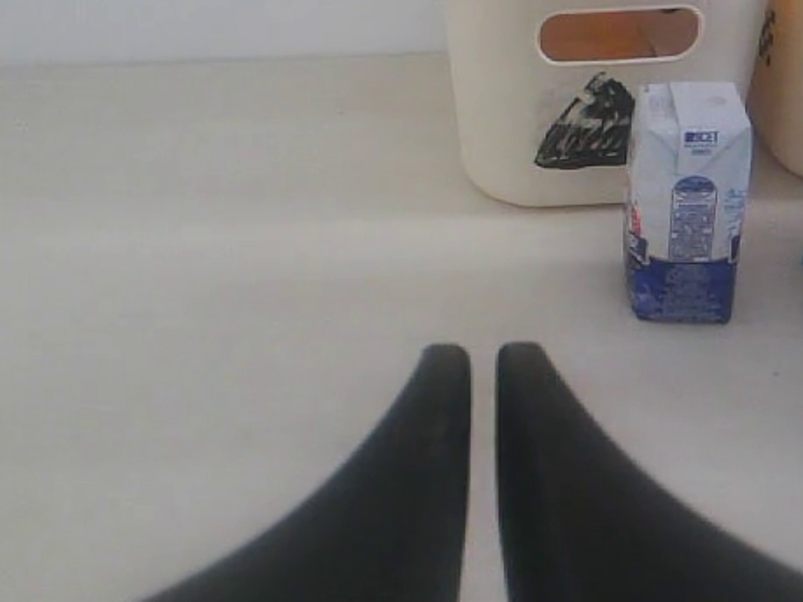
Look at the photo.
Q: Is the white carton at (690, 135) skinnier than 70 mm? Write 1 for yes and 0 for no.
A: 1
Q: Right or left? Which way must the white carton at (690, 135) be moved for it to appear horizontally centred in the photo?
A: left
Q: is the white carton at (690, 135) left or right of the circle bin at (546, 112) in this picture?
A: right
